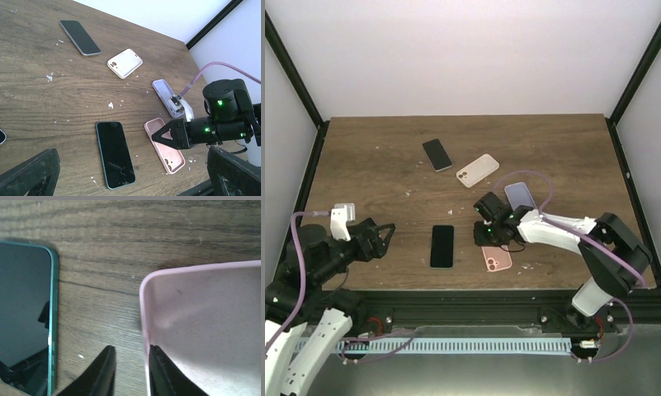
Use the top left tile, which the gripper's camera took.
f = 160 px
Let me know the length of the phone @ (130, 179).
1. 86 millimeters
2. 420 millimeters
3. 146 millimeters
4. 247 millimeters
3. 146 millimeters
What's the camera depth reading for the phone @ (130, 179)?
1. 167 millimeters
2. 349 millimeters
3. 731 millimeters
2. 349 millimeters
